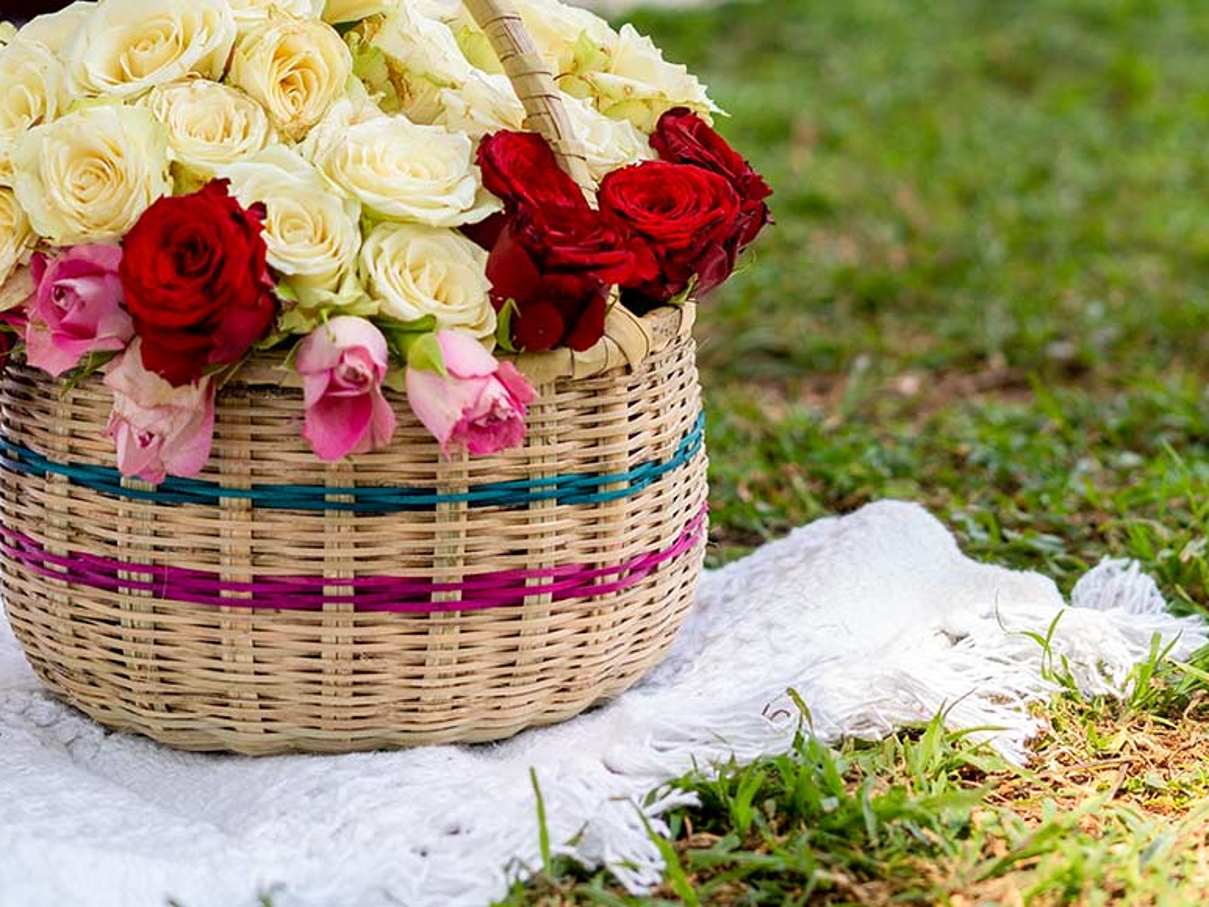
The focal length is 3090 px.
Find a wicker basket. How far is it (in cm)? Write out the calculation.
Position in the image: (373, 529)
Edges: (53, 685), (692, 316)
Apparent size = sqrt((692 - 53)^2 + (685 - 316)^2) = 738 px
True size: about 33.9 cm
Depth = focal length * true size / apparent size = 3090 * 33.9 / 738 = 141.9 cm
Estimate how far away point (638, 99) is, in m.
1.497
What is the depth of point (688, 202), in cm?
143.9
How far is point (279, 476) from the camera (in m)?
1.399
